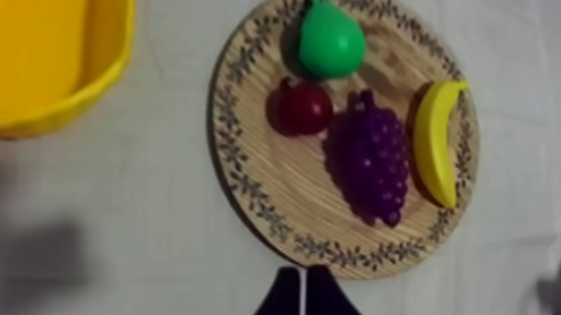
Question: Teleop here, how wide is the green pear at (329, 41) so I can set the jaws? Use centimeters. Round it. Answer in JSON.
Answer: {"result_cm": 7}

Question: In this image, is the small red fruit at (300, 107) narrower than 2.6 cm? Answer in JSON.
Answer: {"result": false}

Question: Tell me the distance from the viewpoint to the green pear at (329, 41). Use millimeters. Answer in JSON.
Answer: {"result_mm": 394}

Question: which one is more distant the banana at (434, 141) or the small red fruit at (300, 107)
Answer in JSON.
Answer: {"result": "banana"}

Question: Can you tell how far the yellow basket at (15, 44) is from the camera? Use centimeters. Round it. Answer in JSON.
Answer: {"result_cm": 33}

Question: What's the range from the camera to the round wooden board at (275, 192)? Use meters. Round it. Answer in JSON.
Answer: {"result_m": 0.41}

